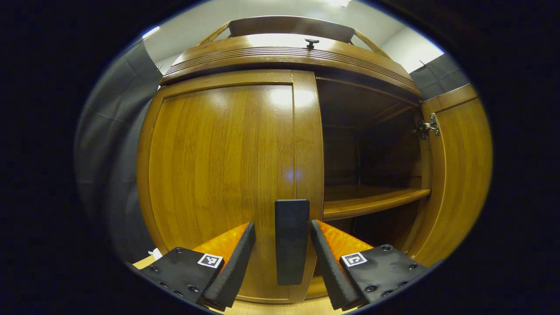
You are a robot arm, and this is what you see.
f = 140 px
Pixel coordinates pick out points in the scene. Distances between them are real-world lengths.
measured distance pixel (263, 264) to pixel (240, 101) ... 24.6 centimetres
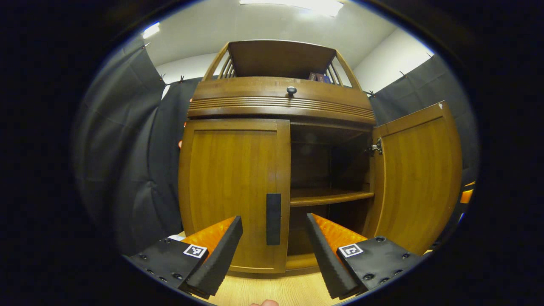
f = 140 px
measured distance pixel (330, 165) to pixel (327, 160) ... 3.2 centimetres
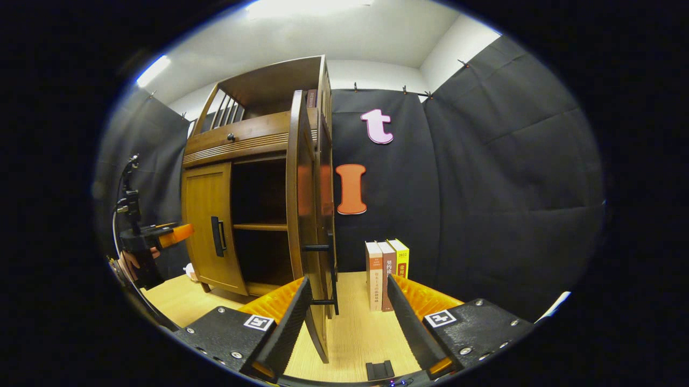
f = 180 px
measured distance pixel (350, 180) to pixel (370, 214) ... 24.6 centimetres
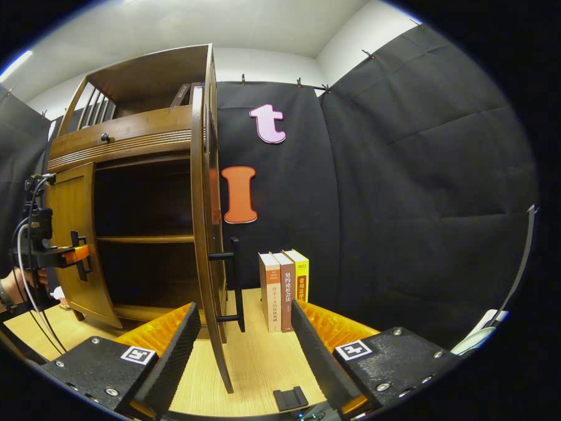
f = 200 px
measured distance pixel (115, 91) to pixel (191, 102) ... 48.6 centimetres
